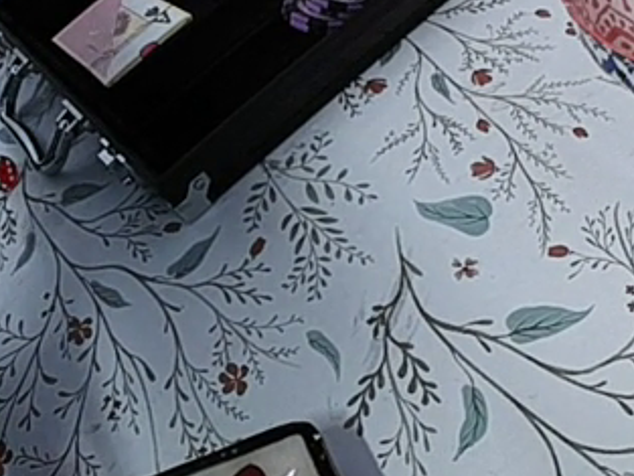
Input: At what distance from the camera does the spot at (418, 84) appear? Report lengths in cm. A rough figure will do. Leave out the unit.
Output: 33
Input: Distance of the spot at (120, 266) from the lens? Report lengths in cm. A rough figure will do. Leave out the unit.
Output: 33
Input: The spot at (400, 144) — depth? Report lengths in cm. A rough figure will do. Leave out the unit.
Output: 31
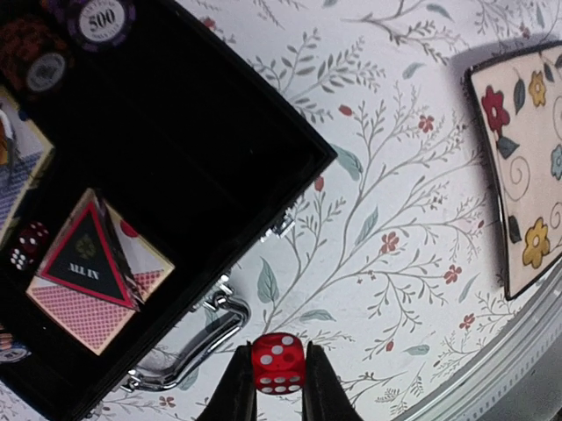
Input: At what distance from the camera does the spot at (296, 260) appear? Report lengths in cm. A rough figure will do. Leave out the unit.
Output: 19
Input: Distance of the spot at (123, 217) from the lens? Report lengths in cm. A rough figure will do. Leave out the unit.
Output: 15
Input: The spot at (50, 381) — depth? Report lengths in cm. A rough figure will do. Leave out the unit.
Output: 16
